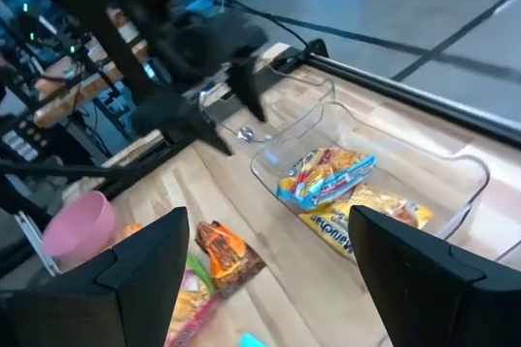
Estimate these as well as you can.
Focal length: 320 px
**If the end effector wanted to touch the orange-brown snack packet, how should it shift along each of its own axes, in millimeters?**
Left 23 millimetres, down 244 millimetres and forward 302 millimetres

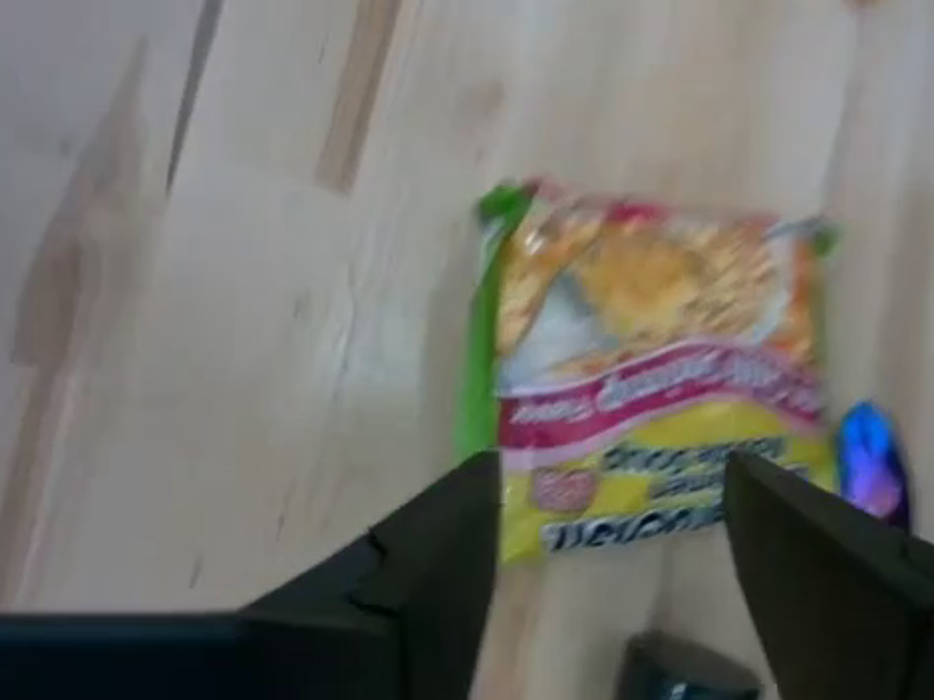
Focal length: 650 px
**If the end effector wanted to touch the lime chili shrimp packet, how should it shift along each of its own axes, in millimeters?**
Right 13 millimetres, up 2 millimetres and forward 73 millimetres

